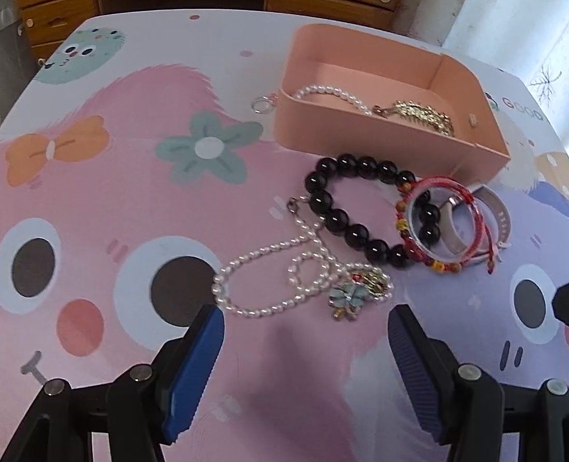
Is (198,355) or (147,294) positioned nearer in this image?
(198,355)

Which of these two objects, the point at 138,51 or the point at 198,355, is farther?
the point at 138,51

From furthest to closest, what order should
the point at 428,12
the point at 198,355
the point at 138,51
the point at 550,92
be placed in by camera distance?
the point at 428,12 → the point at 550,92 → the point at 138,51 → the point at 198,355

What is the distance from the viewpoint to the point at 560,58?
0.28 metres

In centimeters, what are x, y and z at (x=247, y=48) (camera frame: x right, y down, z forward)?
(-4.2, -18.8, 29.2)

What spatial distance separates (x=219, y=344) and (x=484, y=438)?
9.2cm

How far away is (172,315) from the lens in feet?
0.55

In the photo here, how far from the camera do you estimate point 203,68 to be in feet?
0.88

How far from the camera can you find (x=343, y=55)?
277mm

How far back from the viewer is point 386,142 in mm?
209

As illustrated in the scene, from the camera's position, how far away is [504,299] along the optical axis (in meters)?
0.19

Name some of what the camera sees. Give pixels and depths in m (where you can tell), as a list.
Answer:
- white watch band (493,217)
- cartoon-print table (108,217): 0.190 m
- red bangle (441,228)
- pearl necklace (274,280)
- pink tray (394,103): 0.270 m
- pearl bracelet (331,95)

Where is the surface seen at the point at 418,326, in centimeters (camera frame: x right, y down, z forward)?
(4.4, 3.2, 9.6)

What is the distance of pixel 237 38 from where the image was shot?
0.30 metres

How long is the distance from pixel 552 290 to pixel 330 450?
22.2 cm

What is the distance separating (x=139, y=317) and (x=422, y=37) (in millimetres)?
726

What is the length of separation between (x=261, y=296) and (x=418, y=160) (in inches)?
5.88

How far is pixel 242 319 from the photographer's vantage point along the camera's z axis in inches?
6.76
